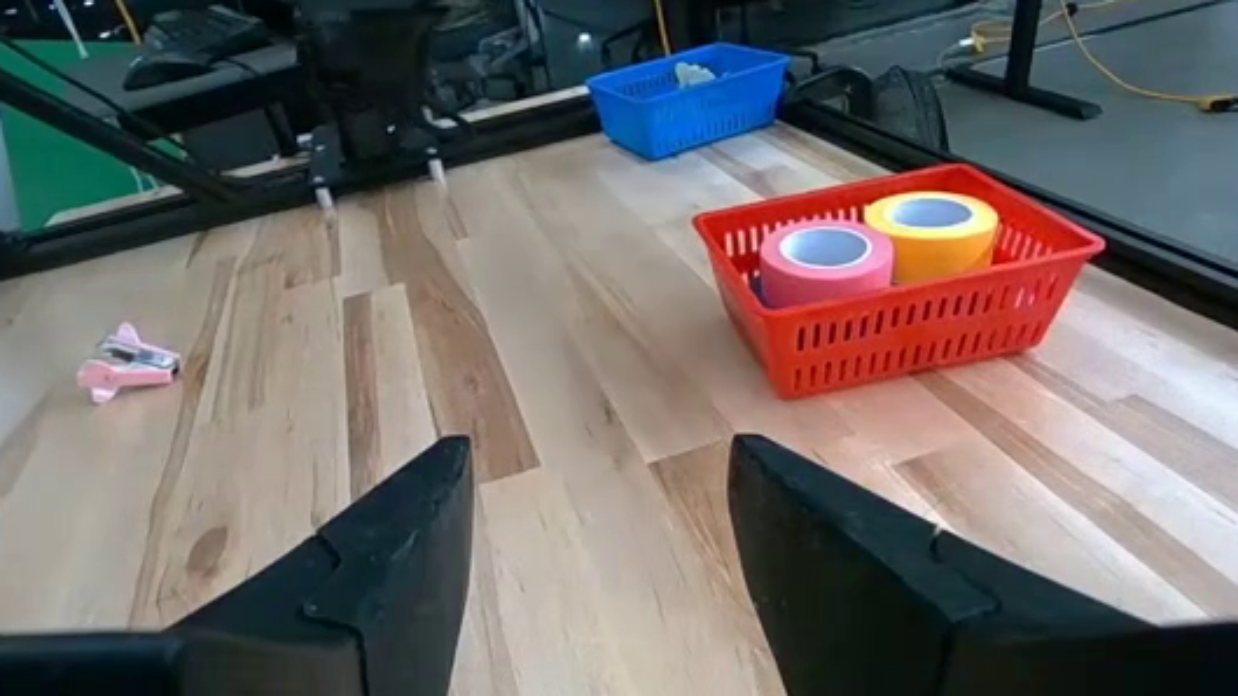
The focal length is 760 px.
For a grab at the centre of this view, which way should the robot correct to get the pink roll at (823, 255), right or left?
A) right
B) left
A
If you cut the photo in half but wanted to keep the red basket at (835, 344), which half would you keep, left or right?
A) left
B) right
B
